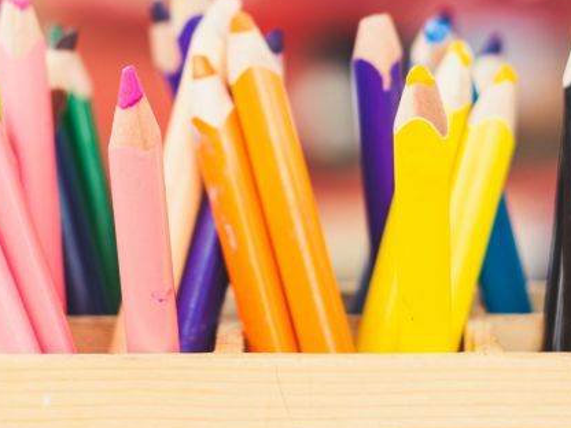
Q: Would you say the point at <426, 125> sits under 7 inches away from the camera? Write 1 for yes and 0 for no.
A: 0
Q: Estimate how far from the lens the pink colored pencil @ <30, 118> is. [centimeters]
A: around 34.7 centimeters
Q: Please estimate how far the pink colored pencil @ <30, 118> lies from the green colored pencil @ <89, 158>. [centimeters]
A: around 3.9 centimeters
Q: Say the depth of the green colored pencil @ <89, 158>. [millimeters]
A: around 383 millimeters
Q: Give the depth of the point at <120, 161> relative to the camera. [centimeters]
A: around 31.3 centimeters
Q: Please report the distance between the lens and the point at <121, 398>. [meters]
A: around 0.315 meters
